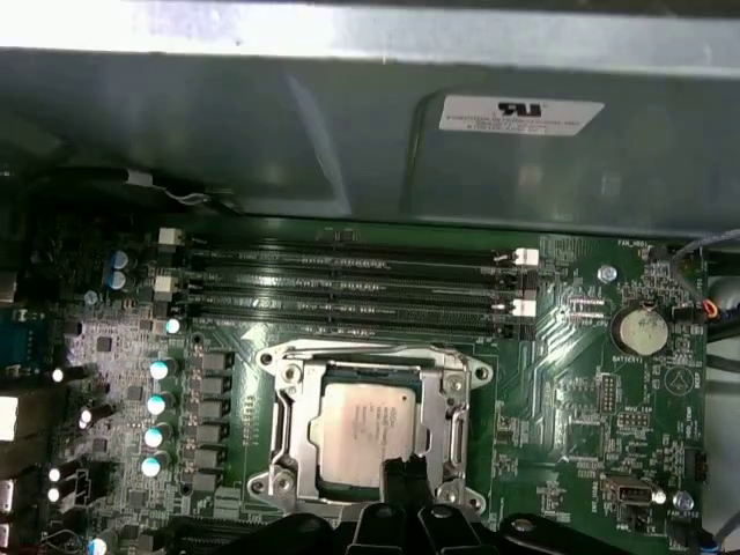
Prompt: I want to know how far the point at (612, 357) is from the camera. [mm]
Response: approx. 196 mm

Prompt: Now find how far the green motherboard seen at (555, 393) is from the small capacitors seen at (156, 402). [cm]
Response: approx. 17.1 cm

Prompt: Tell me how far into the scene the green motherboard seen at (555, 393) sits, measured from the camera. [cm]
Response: approx. 19.7 cm

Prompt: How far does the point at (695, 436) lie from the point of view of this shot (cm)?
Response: approx. 19.4 cm

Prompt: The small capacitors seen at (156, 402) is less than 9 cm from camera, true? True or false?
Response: false

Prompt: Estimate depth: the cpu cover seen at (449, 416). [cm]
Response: approx. 19.2 cm

